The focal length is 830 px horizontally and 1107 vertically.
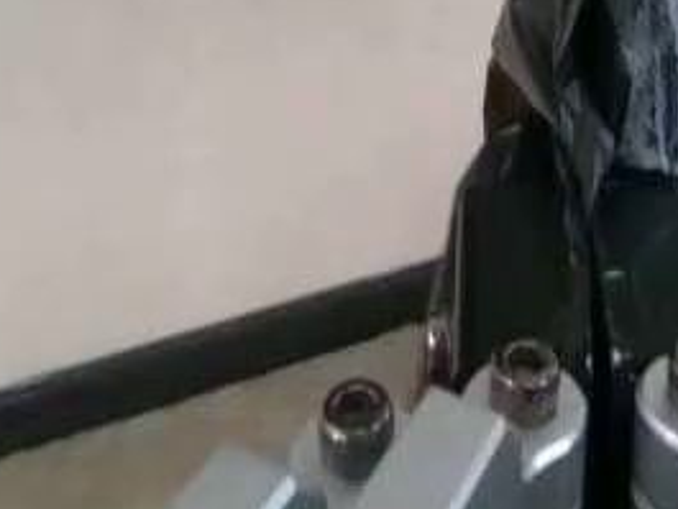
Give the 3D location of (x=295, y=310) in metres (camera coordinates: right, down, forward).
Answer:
(-0.030, 0.030, 0.659)

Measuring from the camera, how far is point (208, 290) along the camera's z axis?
0.617 meters

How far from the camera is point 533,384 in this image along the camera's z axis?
0.297 feet

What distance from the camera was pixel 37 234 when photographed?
1.760 ft

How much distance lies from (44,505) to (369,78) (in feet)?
1.018

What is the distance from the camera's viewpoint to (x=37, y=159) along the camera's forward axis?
50.5 cm

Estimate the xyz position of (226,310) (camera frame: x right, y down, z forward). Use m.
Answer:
(-0.078, 0.029, 0.638)

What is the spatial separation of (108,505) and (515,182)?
0.546 m

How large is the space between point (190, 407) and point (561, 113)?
0.569 metres

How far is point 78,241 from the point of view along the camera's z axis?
551mm

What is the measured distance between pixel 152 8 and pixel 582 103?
1.262 feet

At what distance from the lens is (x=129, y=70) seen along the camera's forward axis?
489 millimetres

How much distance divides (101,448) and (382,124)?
26.6 cm

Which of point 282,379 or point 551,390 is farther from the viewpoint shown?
point 282,379

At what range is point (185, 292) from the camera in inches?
24.01

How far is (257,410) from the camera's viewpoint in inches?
26.33

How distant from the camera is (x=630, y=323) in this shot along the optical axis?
0.325 ft

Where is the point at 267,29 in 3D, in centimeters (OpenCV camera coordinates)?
(-4.1, -10.2, 50.4)

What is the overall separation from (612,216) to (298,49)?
0.421m
